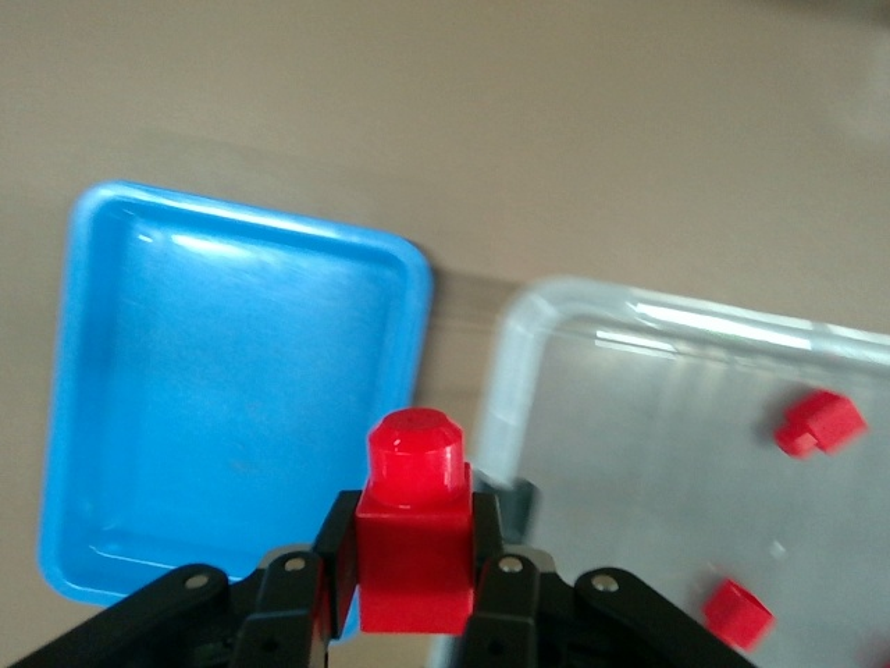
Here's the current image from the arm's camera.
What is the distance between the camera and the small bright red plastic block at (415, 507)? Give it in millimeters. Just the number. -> 141
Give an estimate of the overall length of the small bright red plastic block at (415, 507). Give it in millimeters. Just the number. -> 59
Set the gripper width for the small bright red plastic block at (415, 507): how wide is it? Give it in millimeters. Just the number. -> 30
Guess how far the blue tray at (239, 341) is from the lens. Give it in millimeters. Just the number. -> 424
